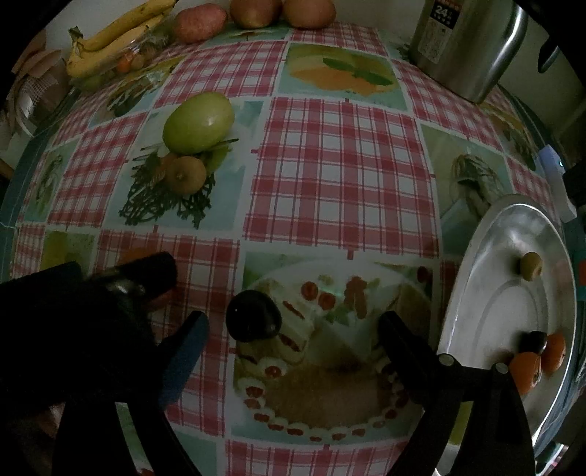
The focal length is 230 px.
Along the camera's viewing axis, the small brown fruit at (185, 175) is 0.114 meters out.
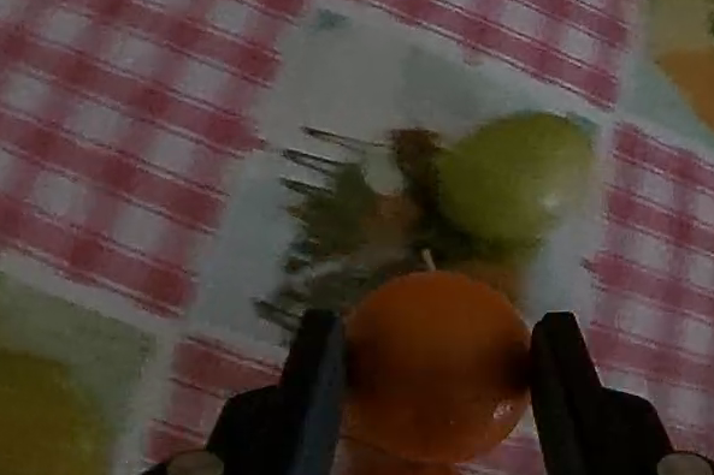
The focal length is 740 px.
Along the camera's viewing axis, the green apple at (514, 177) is 0.217 meters out.
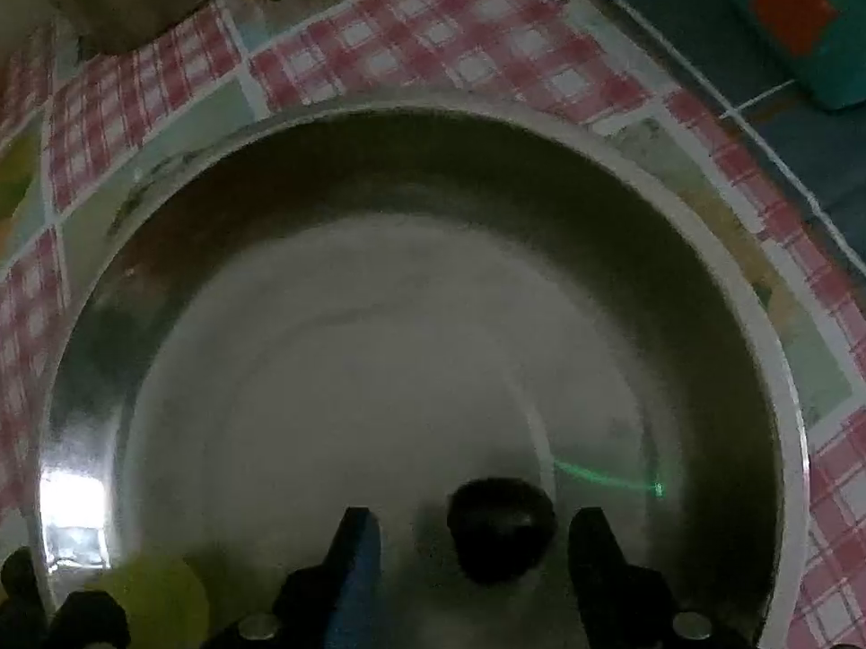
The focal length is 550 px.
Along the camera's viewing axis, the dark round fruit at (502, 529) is 0.130 meters out.
